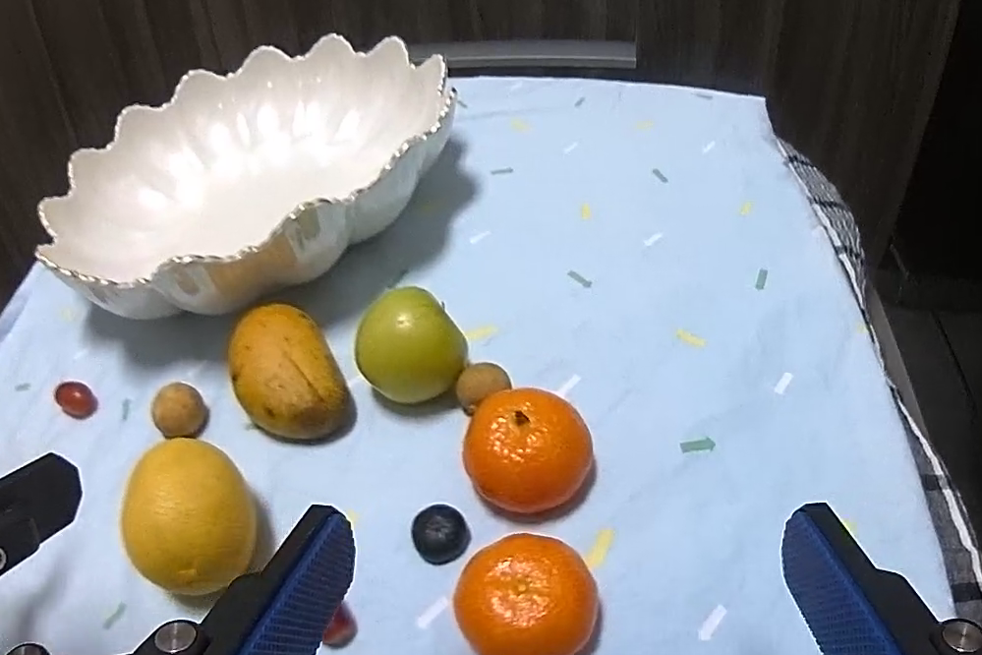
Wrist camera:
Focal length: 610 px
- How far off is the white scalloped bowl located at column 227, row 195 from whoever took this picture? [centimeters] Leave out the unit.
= 37.6
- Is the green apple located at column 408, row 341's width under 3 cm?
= Nope
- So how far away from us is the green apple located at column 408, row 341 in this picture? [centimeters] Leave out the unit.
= 23.3
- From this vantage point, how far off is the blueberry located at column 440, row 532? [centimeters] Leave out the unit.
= 20.5
